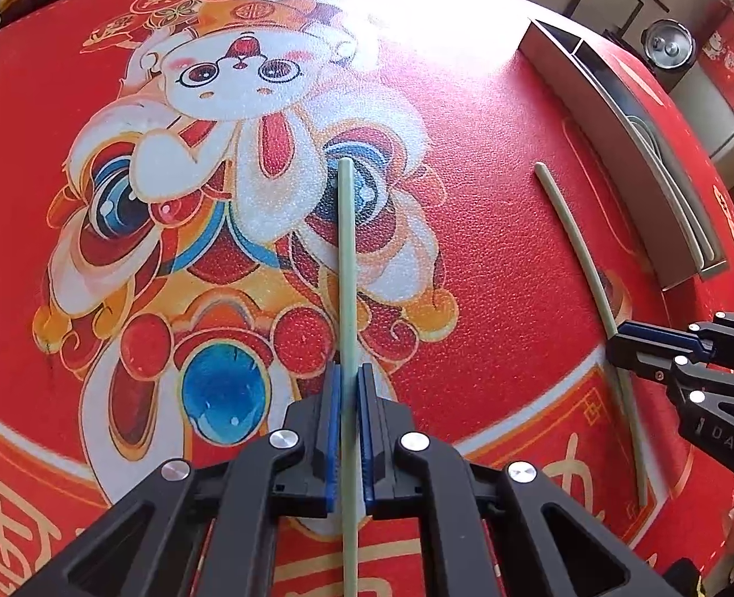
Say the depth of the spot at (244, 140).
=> 0.160 m
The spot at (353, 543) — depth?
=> 0.110 m
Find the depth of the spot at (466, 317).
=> 0.151 m
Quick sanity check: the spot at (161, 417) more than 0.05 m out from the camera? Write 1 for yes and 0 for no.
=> 1
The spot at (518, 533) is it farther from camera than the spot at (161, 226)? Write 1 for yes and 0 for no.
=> 0
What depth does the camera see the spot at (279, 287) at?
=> 0.139 m
